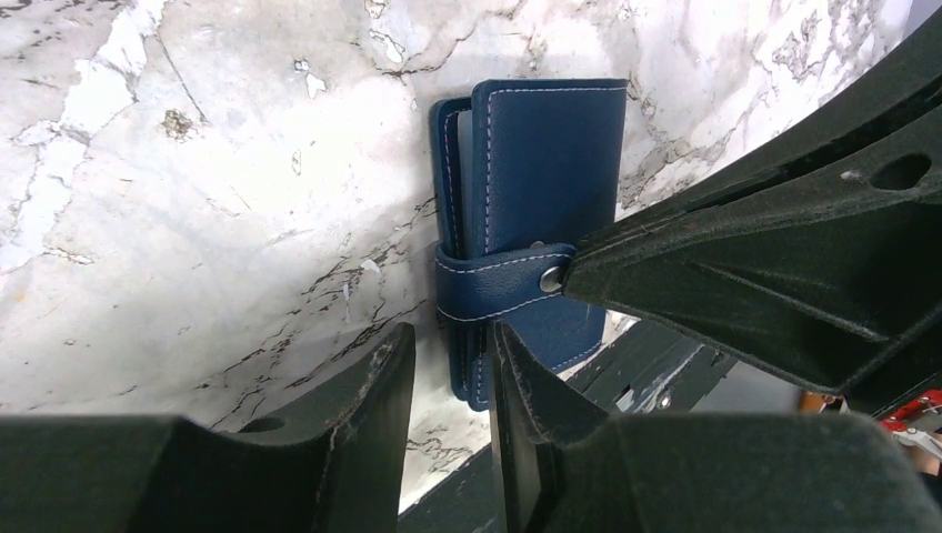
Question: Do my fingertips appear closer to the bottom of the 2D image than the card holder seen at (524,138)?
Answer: Yes.

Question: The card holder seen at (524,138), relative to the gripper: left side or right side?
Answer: Right.

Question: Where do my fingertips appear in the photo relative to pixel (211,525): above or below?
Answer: Above.

